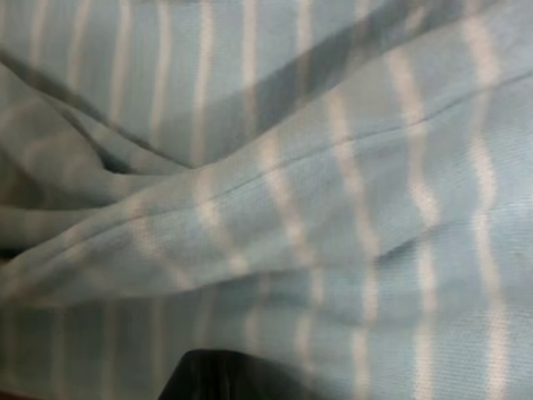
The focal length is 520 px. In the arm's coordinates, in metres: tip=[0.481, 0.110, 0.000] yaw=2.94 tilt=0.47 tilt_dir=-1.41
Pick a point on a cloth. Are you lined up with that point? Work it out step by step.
Cloth: pixel (120, 141)
Going straight down, the gripper lands at: (223, 374)
Offset right in the picture ≈ -0.021 m
Offset up in the picture ≈ 0.044 m
Picture right, in the arm's axes = (cos(yaw), sin(yaw)) = (cos(2.94), sin(2.94)) = (-0.980, 0.200)
Picture up, in the arm's axes = (-sin(yaw), cos(yaw)) = (-0.200, -0.980)
Move = offset right · picture right + offset up · picture up = -0.021 · (-0.980, 0.200) + 0.044 · (-0.200, -0.980) = (0.012, -0.047) m
Target = tip + move = (0.481, 0.110) + (0.012, -0.047) = (0.493, 0.063) m
Distance to move = √(0.012² + (-0.047)²) = 0.049 m
Lined up (within 0.02 m)? 0.049 ≥ 0.02, so no
